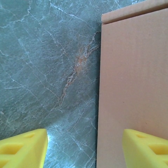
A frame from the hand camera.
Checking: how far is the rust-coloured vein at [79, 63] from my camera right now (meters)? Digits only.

0.108

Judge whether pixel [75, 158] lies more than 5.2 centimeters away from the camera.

Yes.

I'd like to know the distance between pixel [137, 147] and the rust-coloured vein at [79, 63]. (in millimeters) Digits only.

69

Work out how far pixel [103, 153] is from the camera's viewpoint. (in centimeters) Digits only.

11.9

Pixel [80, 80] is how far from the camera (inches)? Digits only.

4.3

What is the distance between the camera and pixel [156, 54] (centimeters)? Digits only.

7.7

